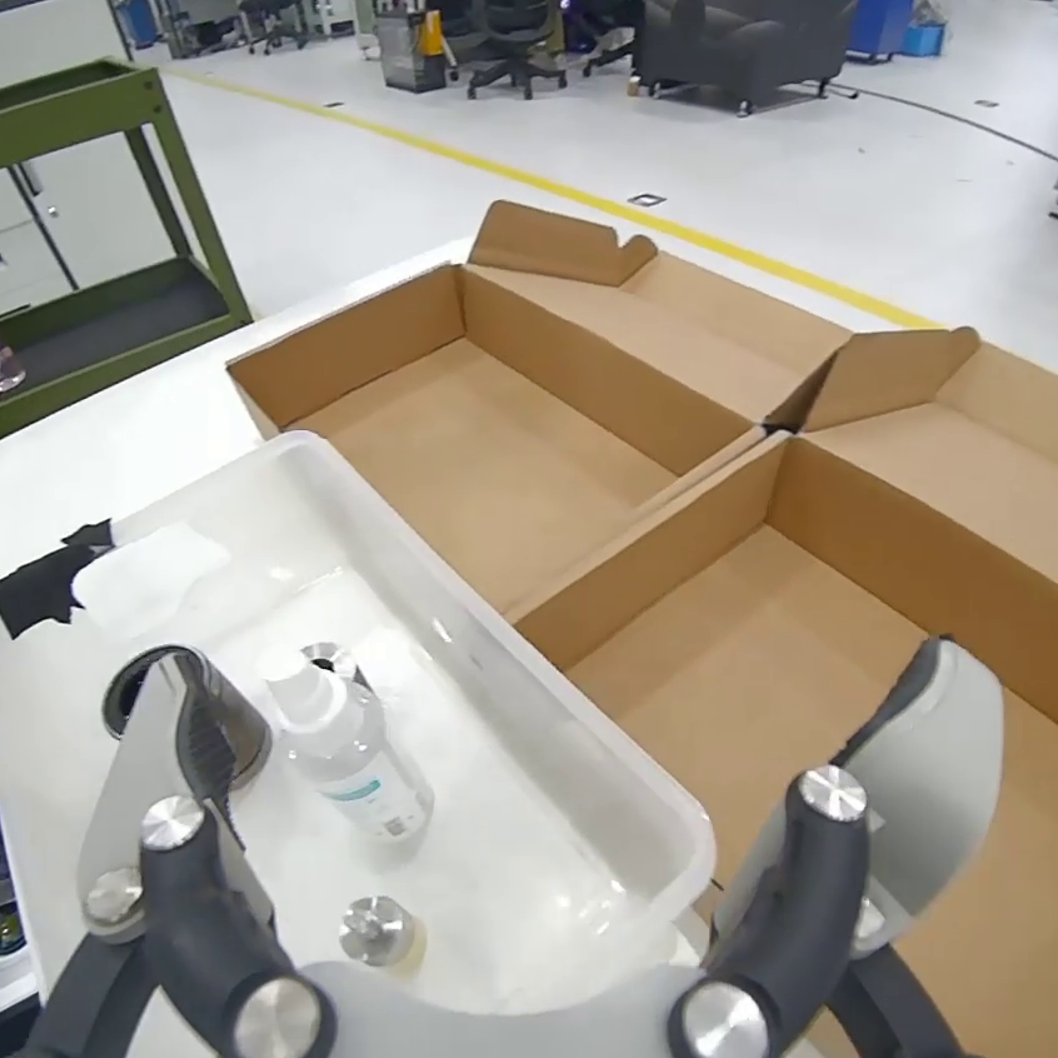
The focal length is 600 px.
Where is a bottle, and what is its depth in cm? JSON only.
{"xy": [352, 742], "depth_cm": 21.3}
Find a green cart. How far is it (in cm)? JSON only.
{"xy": [189, 198], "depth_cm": 78.7}
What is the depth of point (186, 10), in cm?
408.0
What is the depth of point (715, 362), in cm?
44.3
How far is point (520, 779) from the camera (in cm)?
30.0
